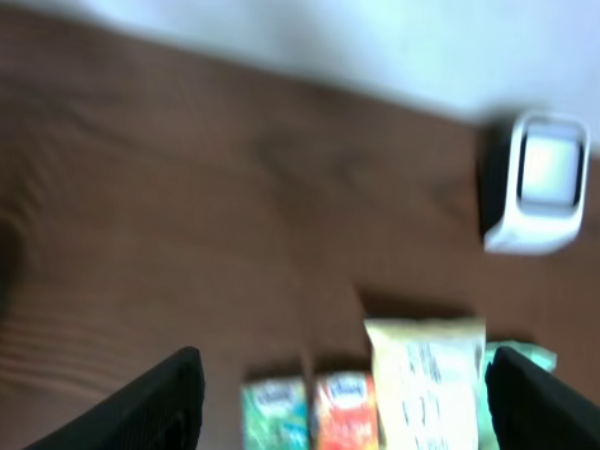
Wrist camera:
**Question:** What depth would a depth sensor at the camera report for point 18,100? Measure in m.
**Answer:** 0.417

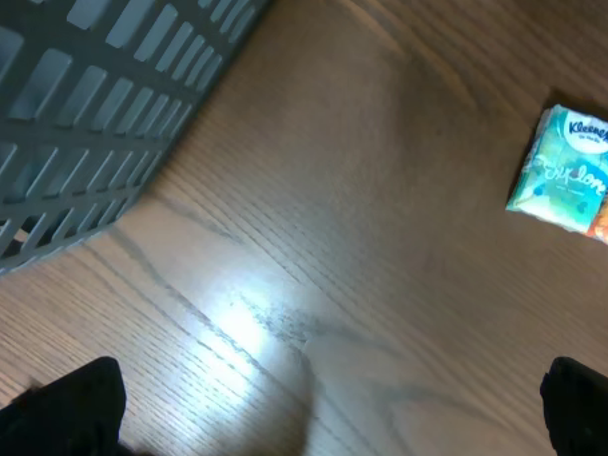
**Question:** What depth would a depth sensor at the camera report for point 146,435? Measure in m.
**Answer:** 0.363

